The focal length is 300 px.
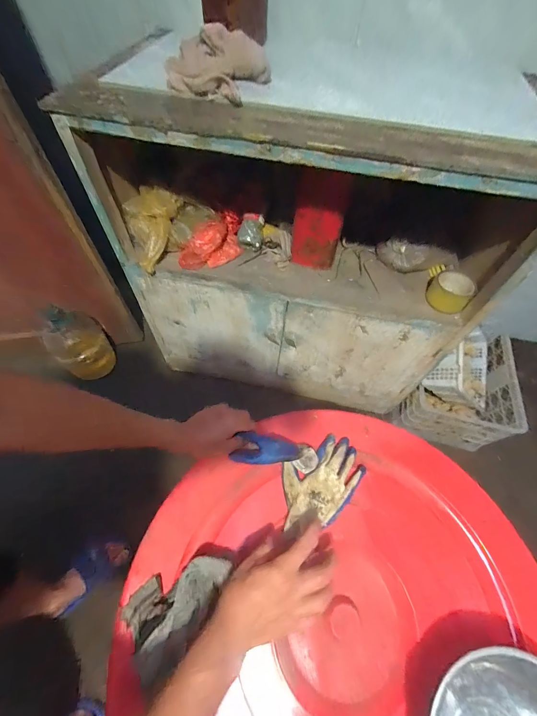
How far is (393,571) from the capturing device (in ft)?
1.593

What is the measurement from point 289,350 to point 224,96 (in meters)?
0.629

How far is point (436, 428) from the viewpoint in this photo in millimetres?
1106

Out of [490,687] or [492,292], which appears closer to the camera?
[490,687]

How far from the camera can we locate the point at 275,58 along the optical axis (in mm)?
694

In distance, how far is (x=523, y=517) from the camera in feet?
3.931

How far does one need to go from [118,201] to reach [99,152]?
0.118m

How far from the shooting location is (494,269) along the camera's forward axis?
661 mm

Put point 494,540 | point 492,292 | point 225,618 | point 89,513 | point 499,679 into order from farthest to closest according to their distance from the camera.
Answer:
point 89,513 → point 492,292 → point 494,540 → point 499,679 → point 225,618

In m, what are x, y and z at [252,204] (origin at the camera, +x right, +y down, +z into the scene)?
(-0.041, -0.400, 0.792)

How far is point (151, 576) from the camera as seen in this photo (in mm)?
462

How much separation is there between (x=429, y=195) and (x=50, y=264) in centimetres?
109.3

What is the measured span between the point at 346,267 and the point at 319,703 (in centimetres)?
83.0

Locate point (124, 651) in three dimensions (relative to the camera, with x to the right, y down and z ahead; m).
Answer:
(-0.194, 0.396, 0.411)

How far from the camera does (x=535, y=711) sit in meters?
0.395

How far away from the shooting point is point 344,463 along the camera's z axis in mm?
539

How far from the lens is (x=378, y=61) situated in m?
0.786

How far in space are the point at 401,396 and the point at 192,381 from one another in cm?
95.2

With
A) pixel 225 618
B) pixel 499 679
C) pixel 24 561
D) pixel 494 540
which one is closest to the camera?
pixel 225 618

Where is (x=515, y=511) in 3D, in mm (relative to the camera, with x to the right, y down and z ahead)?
(988, 614, 1221)

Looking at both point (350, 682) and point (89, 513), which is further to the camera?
point (89, 513)

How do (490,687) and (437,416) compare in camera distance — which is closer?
(490,687)

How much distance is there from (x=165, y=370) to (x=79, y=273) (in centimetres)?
58.8
